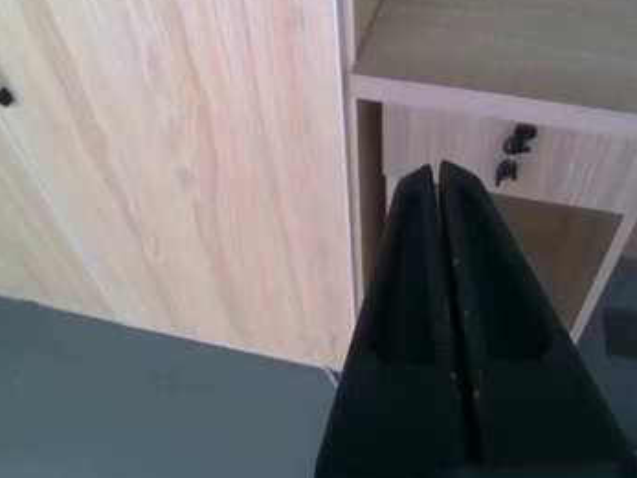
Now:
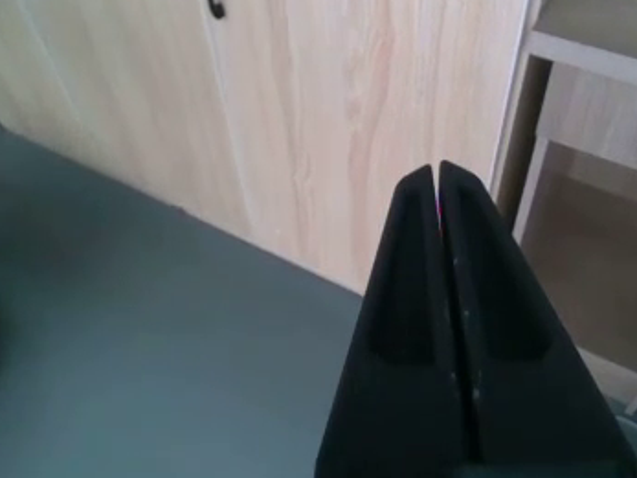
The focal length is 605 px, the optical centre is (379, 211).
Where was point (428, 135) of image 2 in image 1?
[273, 191]
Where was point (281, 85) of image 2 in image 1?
[101, 164]
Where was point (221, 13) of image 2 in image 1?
[7, 99]
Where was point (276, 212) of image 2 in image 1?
[135, 290]
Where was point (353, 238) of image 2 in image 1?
[224, 302]
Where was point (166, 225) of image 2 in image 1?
[17, 323]
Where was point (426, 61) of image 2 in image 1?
[250, 119]
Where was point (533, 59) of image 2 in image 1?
[361, 103]
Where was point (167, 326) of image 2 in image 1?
[38, 440]
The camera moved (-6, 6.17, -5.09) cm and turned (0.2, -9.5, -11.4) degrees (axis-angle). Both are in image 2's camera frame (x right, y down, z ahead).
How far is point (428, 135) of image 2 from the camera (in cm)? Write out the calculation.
Match in image 1: (273, 191)
Lens distortion: small
Corrected for the turn = (273, 191) rotated by (-0.2, 9.5, 11.4) degrees = (379, 183)
Parallax in x = 379 − 428 = -49 px
Pixels from centre = 379 − 379 = 0 px
Depth = (focal length × move right − pixels from centre × move ahead) ÷ parallax = (605 × (-6) − 0 × (-5.09)) ÷ (-49) = (-3630 − 0) ÷ (-49) = -3630 ÷ (-49) = 74.1 cm
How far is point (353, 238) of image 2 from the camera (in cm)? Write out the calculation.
Match in image 1: (224, 302)
Lens distortion: small
Corrected for the turn = (224, 302) rotated by (-0.2, 9.5, 11.4) degrees = (312, 280)
Parallax in y = 280 − 238 = 42 px
Pixels from centre = 280 − 211 = 69 px
Depth = (focal length × move down − pixels from centre × move ahead) ÷ parallax = (605 × 6.17 − 69 × (-5.09)) ÷ 42 = (3732.85 − (-351.21)) ÷ 42 = 4084.06 ÷ 42 = 97.2 cm
